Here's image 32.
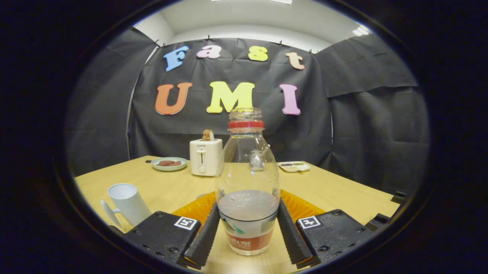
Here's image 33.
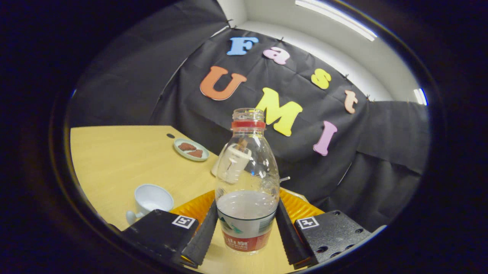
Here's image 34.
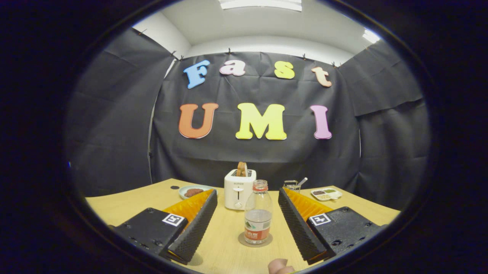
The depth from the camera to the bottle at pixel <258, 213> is 20.6 cm.
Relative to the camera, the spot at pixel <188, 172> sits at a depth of 78.7 cm.
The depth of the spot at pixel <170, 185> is 59.2 cm.
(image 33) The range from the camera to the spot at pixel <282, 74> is 83.4 cm.
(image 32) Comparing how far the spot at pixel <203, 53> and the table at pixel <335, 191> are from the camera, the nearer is the table at pixel <335, 191>.
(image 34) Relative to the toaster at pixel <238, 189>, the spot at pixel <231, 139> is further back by 39.7 cm.
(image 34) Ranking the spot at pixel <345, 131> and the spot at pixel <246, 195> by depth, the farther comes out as the spot at pixel <345, 131>.
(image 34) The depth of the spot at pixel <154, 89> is 80.7 cm.
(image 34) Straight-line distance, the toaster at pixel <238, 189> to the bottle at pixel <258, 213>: 22.2 cm.
